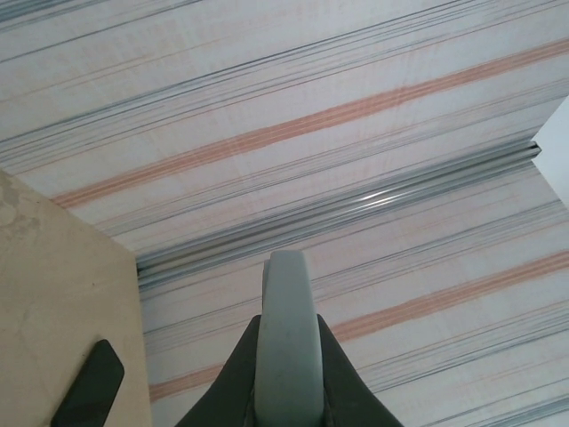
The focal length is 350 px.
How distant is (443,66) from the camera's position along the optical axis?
509mm

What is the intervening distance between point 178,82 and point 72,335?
1.210 ft

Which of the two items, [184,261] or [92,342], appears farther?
[184,261]

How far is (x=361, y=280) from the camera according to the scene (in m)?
0.738

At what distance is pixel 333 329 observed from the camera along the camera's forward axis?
70.2 centimetres

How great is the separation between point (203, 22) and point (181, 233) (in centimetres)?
46.2

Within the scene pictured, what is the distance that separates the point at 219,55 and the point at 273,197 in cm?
35.2

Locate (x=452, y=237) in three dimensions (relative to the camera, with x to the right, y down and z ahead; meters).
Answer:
(0.376, 0.057, 0.758)

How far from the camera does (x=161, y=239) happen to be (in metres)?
0.725

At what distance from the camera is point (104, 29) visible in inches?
13.02

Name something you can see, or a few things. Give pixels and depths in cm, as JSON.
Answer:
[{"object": "black slab", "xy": [87, 388], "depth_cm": 45.4}]

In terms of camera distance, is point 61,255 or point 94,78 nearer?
point 94,78

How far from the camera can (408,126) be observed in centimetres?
61.9

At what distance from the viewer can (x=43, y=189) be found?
0.492m

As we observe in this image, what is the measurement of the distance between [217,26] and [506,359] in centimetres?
74.1

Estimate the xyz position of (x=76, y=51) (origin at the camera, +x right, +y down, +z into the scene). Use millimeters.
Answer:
(-204, -159, 341)

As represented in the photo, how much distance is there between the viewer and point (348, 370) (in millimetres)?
71
